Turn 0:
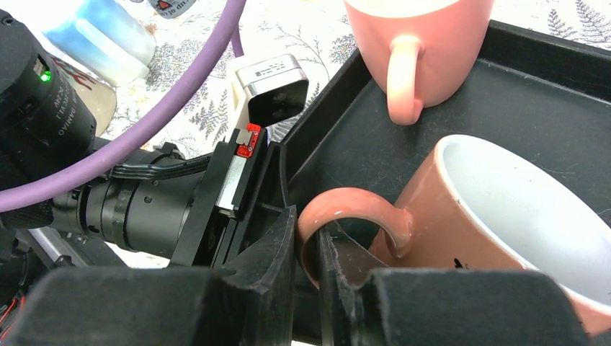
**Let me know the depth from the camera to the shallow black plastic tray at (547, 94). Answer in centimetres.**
The shallow black plastic tray at (547, 94) sits about 20.9 centimeters away.

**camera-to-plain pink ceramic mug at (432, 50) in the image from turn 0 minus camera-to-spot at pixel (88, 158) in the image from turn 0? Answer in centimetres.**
5.1 centimeters farther.

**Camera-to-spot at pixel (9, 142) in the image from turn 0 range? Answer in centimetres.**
Roughly 10.8 centimeters from the viewpoint.

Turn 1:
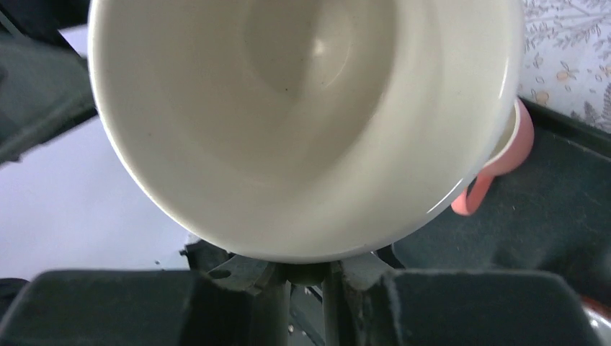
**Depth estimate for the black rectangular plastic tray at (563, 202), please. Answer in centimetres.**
28.7 centimeters or so.

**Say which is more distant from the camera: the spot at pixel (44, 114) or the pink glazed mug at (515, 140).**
The pink glazed mug at (515, 140), by depth.

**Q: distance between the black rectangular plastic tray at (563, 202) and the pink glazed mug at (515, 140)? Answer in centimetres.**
About 11.0 centimeters.

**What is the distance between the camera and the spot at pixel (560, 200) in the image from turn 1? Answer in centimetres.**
Looks like 28.8 centimeters.

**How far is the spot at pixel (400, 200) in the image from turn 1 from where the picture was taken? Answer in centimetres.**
About 8.3 centimeters from the camera.

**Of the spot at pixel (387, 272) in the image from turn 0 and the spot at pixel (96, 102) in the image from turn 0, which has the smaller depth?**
That would be the spot at pixel (387, 272) in the image from turn 0.

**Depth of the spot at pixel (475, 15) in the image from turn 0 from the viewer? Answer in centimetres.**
I'd say 15.4 centimeters.

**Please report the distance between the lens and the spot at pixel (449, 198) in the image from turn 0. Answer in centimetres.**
Depth: 10.9 centimeters.

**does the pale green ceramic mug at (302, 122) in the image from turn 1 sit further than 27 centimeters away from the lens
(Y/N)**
N

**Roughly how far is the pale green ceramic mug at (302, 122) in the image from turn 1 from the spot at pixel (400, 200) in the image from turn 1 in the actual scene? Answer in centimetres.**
That's roughly 5.8 centimeters.

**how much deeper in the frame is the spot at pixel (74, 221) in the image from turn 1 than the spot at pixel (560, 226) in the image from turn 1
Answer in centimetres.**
By about 37.2 centimeters.

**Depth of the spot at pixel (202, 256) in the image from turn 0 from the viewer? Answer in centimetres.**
Roughly 14.5 centimeters.

